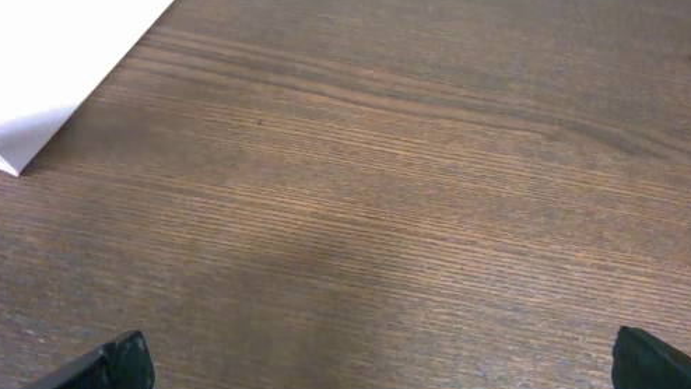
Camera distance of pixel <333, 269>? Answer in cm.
20.1 cm
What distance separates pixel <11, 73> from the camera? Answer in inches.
7.6 in
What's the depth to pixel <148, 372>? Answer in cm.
10.1 cm
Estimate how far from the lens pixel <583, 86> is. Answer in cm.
27.0 cm
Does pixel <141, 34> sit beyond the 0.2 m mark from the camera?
yes
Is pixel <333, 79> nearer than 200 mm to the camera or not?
no
